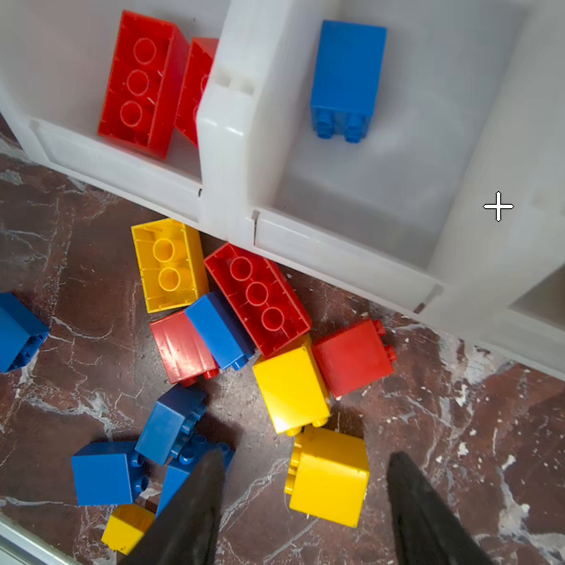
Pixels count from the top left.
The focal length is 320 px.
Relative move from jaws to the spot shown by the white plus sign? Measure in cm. Reaching the spot shown by the white plus sign means the fingers travel 8.2cm to the right, 5.5cm up and 6.8cm forward.
